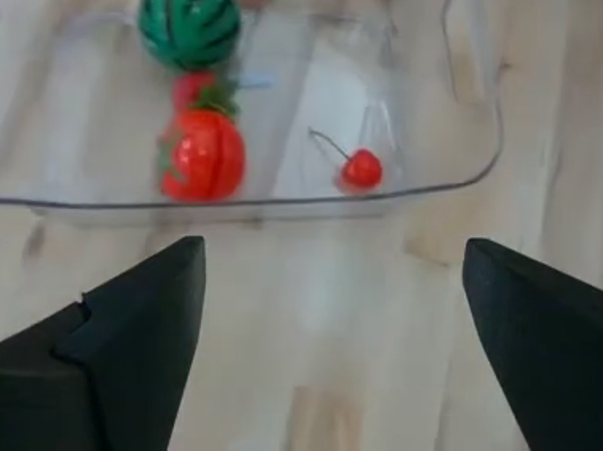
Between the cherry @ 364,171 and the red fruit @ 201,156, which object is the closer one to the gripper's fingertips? red fruit
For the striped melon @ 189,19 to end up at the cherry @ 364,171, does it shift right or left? right
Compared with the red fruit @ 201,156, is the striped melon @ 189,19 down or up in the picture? up
